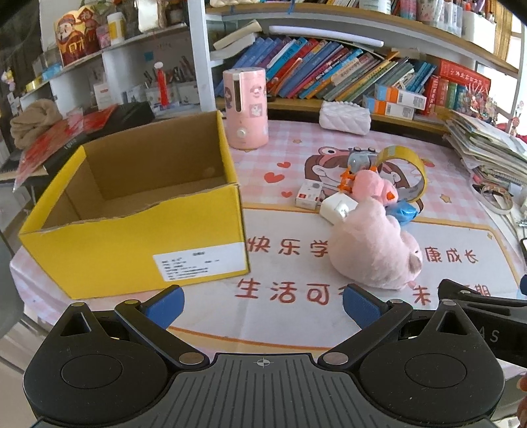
### Once the picture is rotated 180 degrees, which would have the larger top-origin y pixel value, the pink plush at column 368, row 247 or the yellow tape roll?
The yellow tape roll.

### Would it be a mistake to say the pink plush is bigger than the small white box at column 308, row 197?
No.

### Relative to the yellow tape roll, is steering to the left a move toward or away from it?
Away from.

### If a photographer sorted just the pink plush and the yellow tape roll into near and far layers, would the pink plush go in the background or the foreground?
The foreground.

### Is `depth(the yellow tape roll) - depth(the pink plush)` negative or positive?
Positive.

### Suppose a life-size photo of the small white box at column 308, row 197 is scaled to the real-world size of the pink plush. Does it get reduced?
No.

